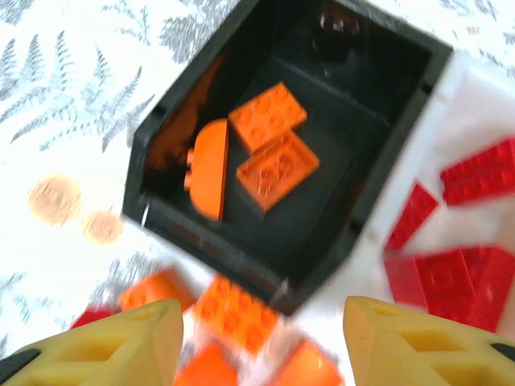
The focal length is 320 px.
[request] Sliding the black bin at [362, 75] straight sideways out of the frame, which way is the longer trip, right or left? Format: JSON
[reply] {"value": "left"}
[request] If I push the black bin at [362, 75] from its left side, will it move away from the centre or toward the centre of the photo? Format: JSON
[reply] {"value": "away from the centre"}
